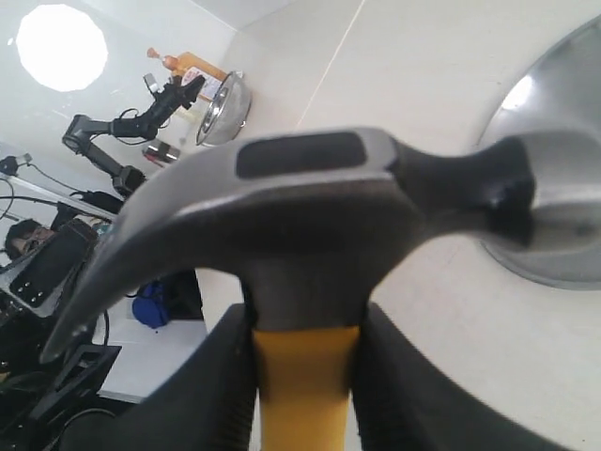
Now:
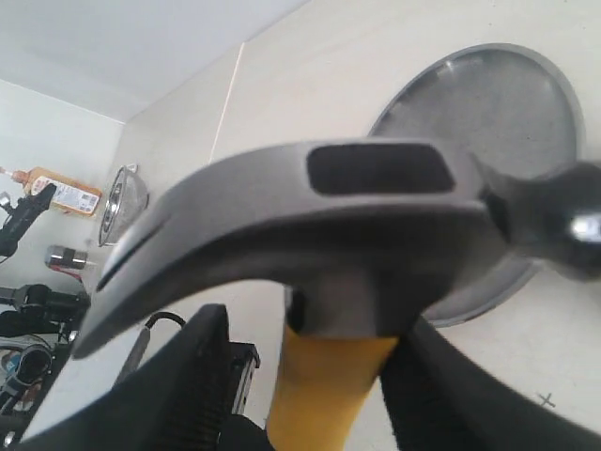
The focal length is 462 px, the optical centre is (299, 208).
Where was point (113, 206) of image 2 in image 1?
[215, 109]
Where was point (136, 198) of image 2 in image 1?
[239, 105]
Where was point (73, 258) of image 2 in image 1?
[167, 153]
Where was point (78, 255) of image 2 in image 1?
[172, 150]
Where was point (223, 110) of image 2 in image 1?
[346, 28]
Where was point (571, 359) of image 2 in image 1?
out of view
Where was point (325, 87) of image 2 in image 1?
[476, 15]
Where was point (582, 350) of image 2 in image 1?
out of view
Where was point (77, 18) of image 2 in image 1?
out of view
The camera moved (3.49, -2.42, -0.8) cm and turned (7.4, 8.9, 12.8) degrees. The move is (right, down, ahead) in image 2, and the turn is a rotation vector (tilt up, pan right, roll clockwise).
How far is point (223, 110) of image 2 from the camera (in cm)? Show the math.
Match in image 1: (346, 28)
Lens distortion: small
With the camera's turn undone = (346, 28) rotated by (-7.4, -8.9, -12.8) degrees = (241, 95)
Disparity in x = 241 - 223 = 18 px
Pixels from centre = 241 - 299 = -58 px
Depth = (focal length * move right - pixels from centre * move ahead) / disparity = (462 * 3.49 - (-58) * (-0.8)) / 18 = (1612.38 - 46.4) / 18 = 1565.98 / 18 = 87.0 cm
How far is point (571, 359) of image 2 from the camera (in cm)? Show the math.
Match in image 1: out of view, so can't triangulate
Depth by eye ≈ 23.7 cm
